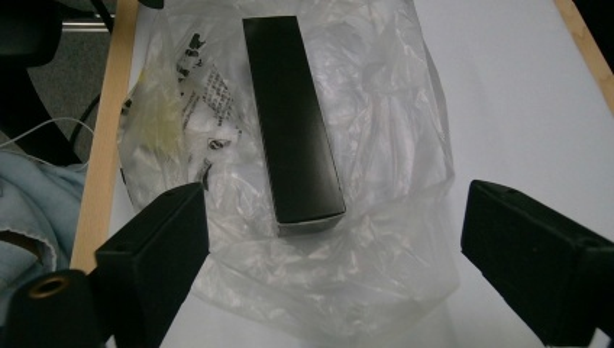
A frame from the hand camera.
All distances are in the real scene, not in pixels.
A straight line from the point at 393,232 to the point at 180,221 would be 17.9 cm long.
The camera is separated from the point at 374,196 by 27.4 cm.
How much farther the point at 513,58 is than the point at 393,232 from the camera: 13.5 cm.
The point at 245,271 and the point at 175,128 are 11.3 cm apart.
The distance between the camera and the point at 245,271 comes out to 22.2 cm.
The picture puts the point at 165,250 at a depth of 7.0 cm.
